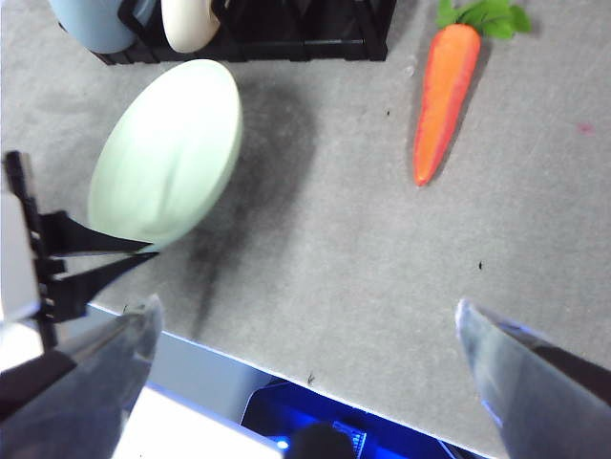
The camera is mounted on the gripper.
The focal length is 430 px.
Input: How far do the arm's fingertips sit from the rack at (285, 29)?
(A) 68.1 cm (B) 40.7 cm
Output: B
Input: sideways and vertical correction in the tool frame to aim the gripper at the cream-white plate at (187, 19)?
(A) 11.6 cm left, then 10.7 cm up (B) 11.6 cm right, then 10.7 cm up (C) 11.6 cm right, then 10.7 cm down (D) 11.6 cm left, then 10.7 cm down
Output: A
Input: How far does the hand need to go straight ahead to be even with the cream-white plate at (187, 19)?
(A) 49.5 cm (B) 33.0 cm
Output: B
